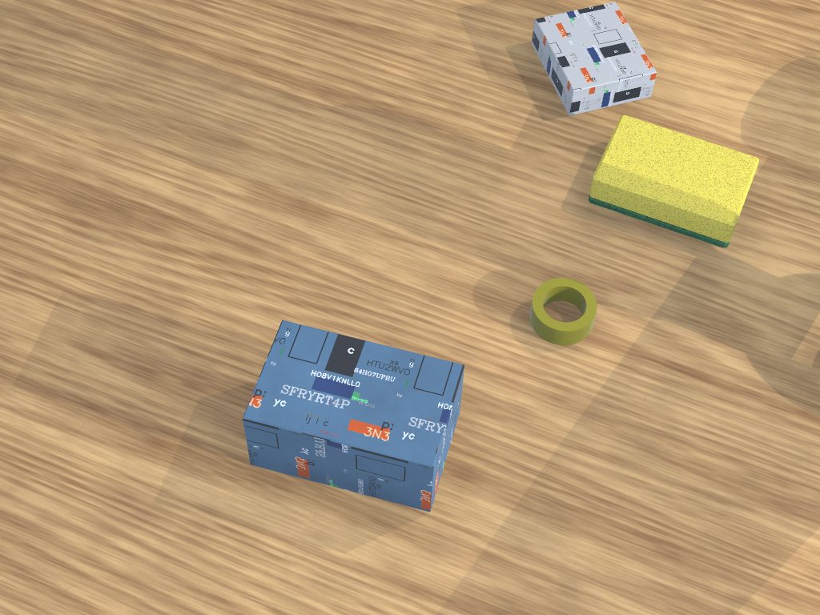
The picture puts the box at (354, 415) at a depth of 0.84 metres.
Comparing the point at (445, 404) and the sponge at (673, 180), the smaller distance from the camera belongs to the point at (445, 404).
Seen from the camera, the point at (614, 131) lies at a depth of 1.03 metres.
Between the point at (122, 585) and the point at (744, 244), the one that lies farther from the camera is the point at (744, 244).
The camera sees the point at (145, 79) at a depth of 1.09 metres.
Along the camera's viewing axis, the point at (649, 153) is 1.01 metres out.
